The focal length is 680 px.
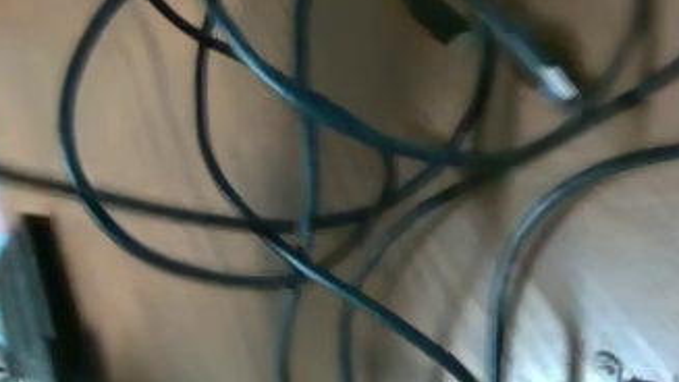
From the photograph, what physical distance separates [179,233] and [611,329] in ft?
0.750

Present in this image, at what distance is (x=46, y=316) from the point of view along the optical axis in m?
0.405

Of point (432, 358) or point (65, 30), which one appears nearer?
point (432, 358)

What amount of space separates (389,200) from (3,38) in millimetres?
468

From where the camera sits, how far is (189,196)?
0.359m

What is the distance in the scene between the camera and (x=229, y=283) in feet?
1.072

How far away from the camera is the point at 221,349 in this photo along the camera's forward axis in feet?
1.057

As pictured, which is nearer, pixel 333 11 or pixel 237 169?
pixel 333 11

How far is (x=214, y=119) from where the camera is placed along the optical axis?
35.6 cm

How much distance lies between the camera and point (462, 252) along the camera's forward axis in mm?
244

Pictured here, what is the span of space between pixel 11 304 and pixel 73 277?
5.1 centimetres

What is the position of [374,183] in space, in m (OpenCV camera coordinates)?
(0.014, -0.003, 0.275)

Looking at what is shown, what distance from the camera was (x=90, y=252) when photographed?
421mm

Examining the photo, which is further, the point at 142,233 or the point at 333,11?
the point at 142,233

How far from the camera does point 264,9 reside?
0.342 metres

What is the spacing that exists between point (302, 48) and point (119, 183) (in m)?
0.164

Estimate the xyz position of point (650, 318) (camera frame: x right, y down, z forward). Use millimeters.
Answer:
(90, 37, 199)
